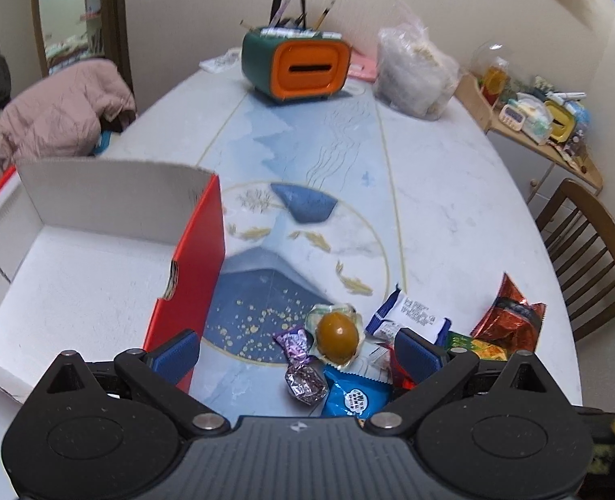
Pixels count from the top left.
- deeper object, pixel 137,396 vs pixel 50,322: pixel 50,322
- nearest pick (pixel 233,120, pixel 464,87): pixel 233,120
- depth offset pixel 353,289 relative to pixel 266,489: 27.9cm
- depth reading for pixel 374,60: 86.3cm
- pixel 137,396–pixel 464,87 distance: 108.0cm
